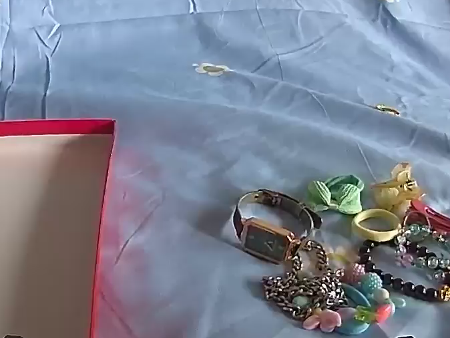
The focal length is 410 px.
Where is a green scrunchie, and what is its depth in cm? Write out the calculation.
Pixel: (338, 194)
Opposite edges: (307, 190), (360, 195)
Apparent size = sqrt((360 - 307)**2 + (195 - 190)**2) = 53 px
Real size ~ 4.0 cm
Distance = focal length * real size / apparent size = 410 * 4.0 / 53 = 30.9 cm
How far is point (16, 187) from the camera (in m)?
0.301
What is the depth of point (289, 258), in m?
0.261
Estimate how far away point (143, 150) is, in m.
0.353
